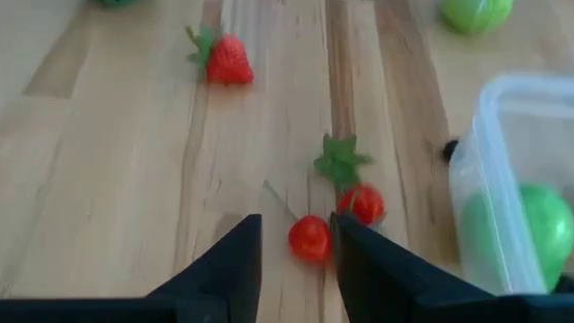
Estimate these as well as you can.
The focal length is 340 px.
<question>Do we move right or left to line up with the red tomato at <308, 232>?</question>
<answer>Right</answer>
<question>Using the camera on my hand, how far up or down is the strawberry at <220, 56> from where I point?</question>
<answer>Up: 48 millimeters</answer>
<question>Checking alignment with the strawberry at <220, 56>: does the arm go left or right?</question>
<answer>Left</answer>
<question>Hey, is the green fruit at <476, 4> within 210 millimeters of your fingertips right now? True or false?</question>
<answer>False</answer>
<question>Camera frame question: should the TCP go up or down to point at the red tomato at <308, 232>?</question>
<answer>Down</answer>
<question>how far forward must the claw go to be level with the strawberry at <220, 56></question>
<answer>About 142 millimeters</answer>
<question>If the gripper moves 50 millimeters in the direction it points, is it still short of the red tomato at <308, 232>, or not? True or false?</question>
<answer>True</answer>
